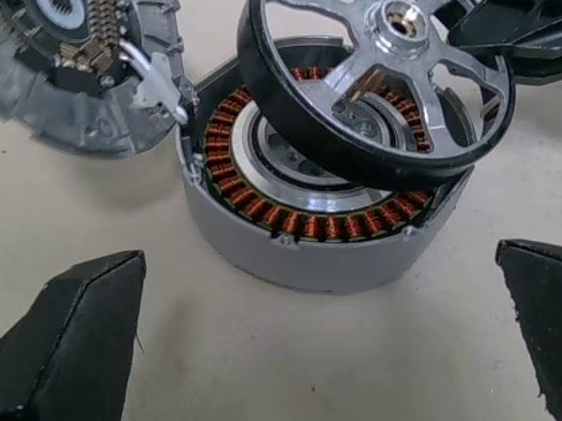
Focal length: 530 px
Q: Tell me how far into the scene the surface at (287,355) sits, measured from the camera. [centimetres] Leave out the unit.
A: 14.1
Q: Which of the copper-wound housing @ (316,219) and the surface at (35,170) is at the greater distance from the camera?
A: surface at (35,170)
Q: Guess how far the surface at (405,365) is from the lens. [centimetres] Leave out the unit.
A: 14.4
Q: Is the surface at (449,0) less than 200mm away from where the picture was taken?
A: Yes.
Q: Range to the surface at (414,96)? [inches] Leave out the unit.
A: 5.4
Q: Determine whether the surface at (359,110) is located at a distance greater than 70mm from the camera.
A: Yes.
